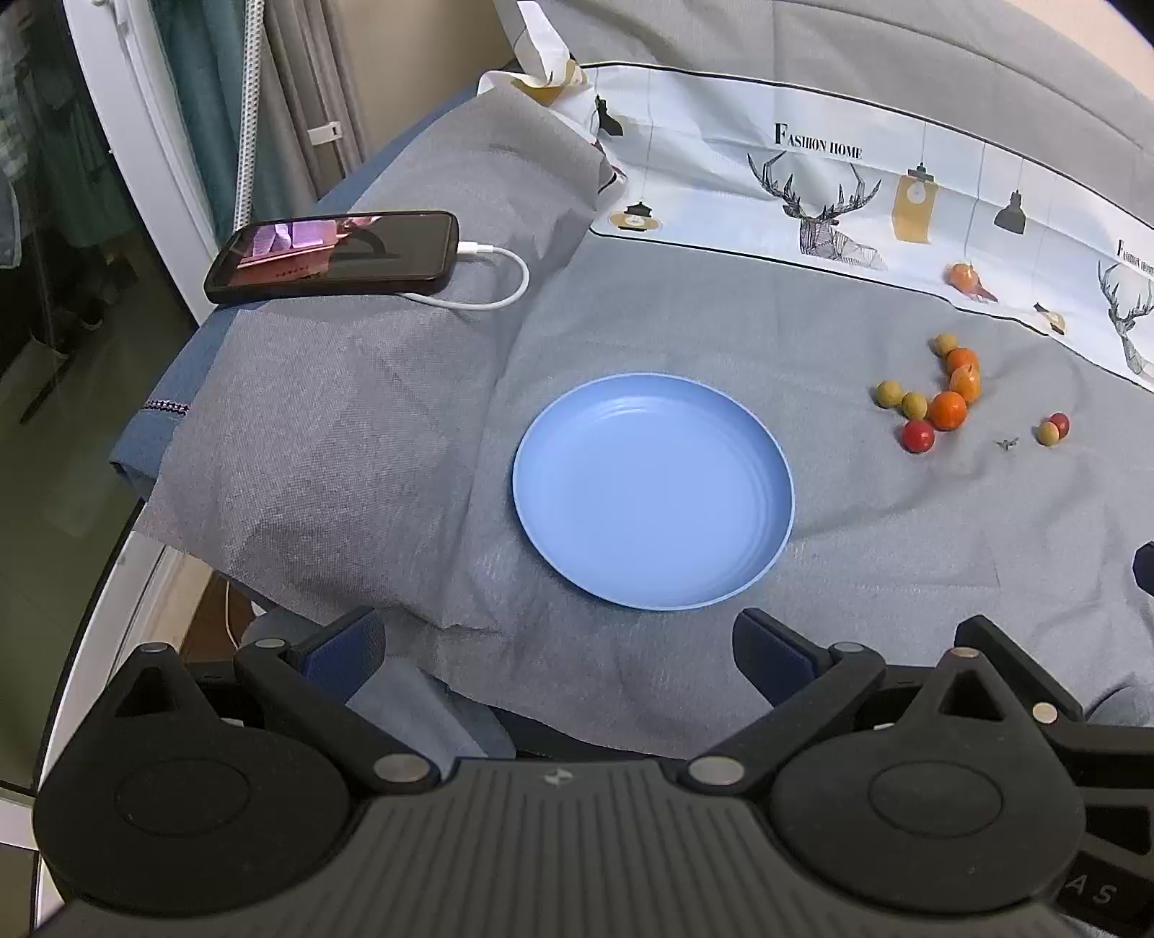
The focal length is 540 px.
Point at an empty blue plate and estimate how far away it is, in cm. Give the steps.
Location: (653, 490)
Edge pixels: (522, 438), (784, 547)
Apparent size = √((784 - 522)² + (547 - 438)²) = 284 px
Physical size ≈ 19.7 cm
Distance from the camera = focal length × physical size / apparent size = 540 × 19.7 / 284 = 37.5 cm
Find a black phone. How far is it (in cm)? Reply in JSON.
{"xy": [333, 254], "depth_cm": 28.4}
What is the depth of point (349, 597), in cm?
23.4
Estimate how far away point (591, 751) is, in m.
0.301
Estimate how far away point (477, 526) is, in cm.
35.2
